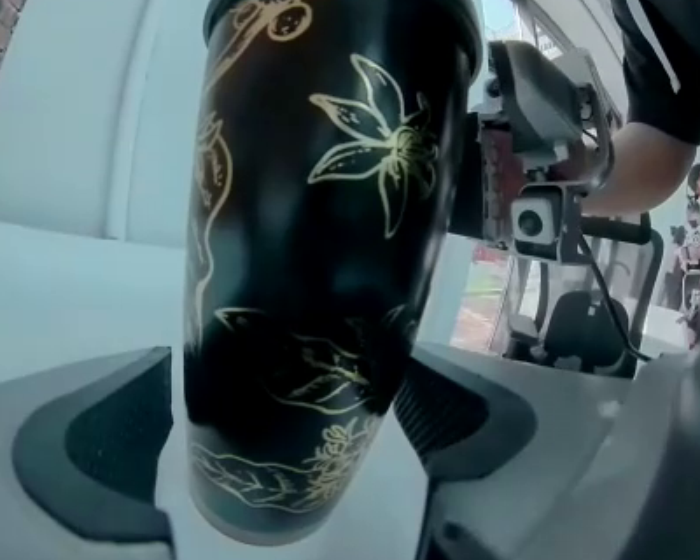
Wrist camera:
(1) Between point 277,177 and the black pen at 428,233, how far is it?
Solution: Not visible
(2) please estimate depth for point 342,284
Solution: 7 centimetres
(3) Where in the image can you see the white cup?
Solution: Not in this picture
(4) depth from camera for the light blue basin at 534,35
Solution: Not in frame
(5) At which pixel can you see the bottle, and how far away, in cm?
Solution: 317,235, 7 centimetres
